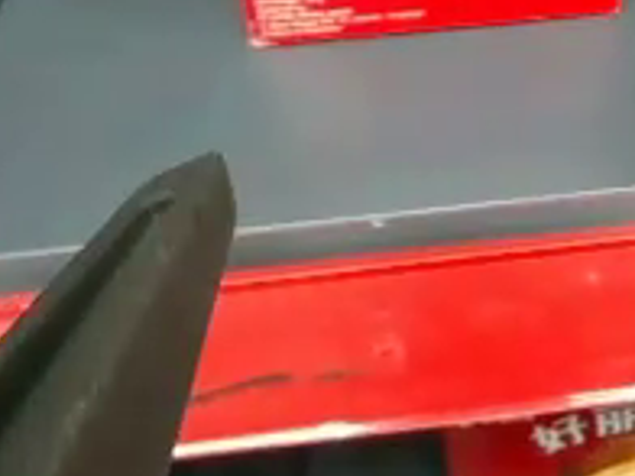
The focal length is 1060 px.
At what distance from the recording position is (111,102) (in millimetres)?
287

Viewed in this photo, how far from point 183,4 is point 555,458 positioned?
1.342 ft

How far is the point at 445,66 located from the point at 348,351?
0.274ft

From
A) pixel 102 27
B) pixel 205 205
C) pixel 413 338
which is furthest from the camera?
pixel 102 27

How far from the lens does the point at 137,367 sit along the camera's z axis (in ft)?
0.333

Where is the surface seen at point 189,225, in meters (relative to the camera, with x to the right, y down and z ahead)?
(-0.012, -0.001, 0.114)

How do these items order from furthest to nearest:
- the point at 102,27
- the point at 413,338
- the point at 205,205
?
1. the point at 102,27
2. the point at 413,338
3. the point at 205,205

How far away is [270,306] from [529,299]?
57mm

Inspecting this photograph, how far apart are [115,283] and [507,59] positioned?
19.0cm

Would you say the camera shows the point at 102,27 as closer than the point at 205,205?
No

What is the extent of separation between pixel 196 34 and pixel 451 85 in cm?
7.8

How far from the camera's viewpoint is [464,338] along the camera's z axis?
241mm

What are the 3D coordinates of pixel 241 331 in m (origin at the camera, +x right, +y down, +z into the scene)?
(-0.015, 0.021, 0.243)

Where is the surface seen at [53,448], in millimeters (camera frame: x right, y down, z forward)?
(-19, 16, 88)

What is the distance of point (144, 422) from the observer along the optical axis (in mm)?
103

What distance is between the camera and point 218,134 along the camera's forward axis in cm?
27.0

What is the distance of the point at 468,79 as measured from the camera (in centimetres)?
27.2

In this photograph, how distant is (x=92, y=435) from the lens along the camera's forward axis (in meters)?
0.092

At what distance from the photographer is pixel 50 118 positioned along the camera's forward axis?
28.6 centimetres

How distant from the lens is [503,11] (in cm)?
28.7
